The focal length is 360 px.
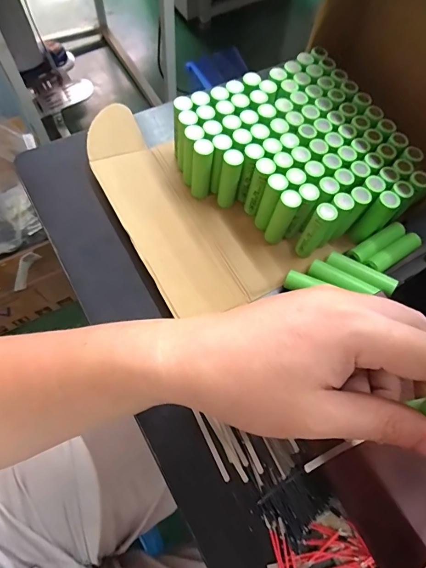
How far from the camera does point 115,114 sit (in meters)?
0.394

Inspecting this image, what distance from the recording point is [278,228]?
1.144ft

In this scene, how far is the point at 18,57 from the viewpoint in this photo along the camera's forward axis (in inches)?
46.20

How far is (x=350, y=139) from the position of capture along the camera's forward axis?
342 mm

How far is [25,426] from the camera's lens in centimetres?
21.3

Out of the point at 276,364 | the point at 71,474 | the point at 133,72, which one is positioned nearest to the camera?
the point at 276,364

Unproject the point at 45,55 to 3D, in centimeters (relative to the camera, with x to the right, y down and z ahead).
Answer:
(-57.5, -78.6, 124.3)

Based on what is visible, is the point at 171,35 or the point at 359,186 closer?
the point at 359,186

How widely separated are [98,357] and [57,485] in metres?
0.250

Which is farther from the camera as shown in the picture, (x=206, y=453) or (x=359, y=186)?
(x=359, y=186)

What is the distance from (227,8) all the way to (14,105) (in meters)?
1.081

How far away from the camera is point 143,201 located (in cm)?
36.4

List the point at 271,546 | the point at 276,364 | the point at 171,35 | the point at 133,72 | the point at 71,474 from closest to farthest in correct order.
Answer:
1. the point at 276,364
2. the point at 271,546
3. the point at 71,474
4. the point at 171,35
5. the point at 133,72

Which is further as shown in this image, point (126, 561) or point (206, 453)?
point (126, 561)

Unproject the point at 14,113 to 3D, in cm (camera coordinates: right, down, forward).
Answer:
(-50.4, -43.3, 91.8)

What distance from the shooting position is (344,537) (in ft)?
0.861

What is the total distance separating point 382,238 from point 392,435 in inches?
9.24

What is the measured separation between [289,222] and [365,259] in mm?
82

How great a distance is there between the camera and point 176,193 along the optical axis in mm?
382

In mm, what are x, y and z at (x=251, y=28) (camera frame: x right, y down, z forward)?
(170, -1137, 1608)

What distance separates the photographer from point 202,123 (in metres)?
0.337

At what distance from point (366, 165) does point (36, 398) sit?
32.0cm

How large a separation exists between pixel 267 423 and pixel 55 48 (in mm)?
1524
